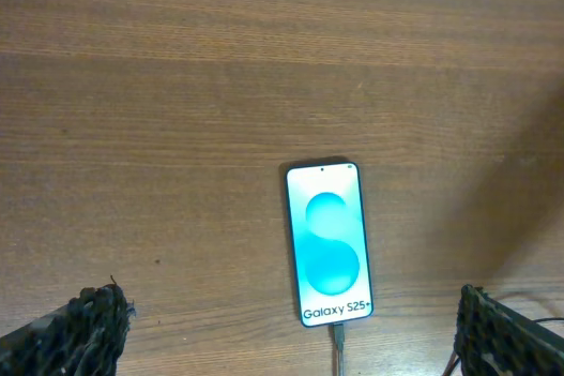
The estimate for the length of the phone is 0.16 m.
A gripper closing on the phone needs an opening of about 0.07 m.
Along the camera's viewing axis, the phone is 0.35 m out.
